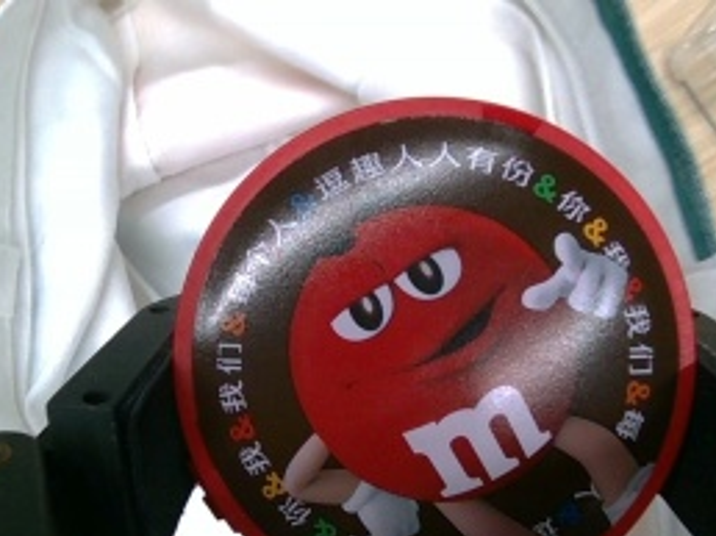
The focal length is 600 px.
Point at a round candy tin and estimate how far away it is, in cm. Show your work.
Pixel: (437, 342)
Endpoints: (176, 356), (692, 356)
Size in the image = 692 - 176 = 516 px
True size ≈ 6.5 cm
Depth = focal length * true size / size in the image = 600 * 6.5 / 516 = 7.6 cm
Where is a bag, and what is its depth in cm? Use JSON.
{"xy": [134, 98], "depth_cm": 23.9}
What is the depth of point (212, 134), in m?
0.241
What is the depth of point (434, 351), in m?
0.074
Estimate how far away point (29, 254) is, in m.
0.212
